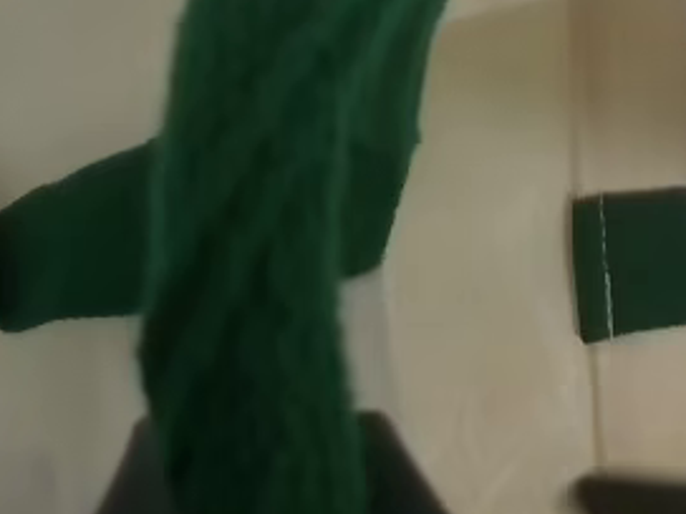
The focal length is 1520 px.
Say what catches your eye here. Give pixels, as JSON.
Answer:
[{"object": "strap", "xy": [281, 270]}, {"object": "cream cloth", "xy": [6, 497]}]

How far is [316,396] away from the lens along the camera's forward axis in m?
0.095

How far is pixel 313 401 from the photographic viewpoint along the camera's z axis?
95 mm

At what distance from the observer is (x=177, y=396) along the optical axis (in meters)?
0.095

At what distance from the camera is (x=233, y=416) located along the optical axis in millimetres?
94
